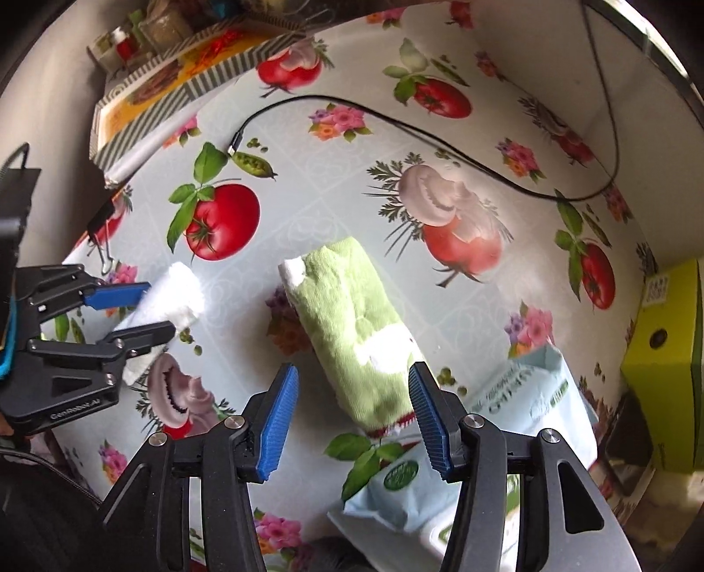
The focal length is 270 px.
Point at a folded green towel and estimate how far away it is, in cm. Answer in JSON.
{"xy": [348, 308], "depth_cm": 14.0}
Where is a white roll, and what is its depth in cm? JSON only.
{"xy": [181, 291], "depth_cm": 16.5}
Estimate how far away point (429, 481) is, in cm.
11.3
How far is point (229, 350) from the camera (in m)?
0.173
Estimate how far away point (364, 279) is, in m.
0.152
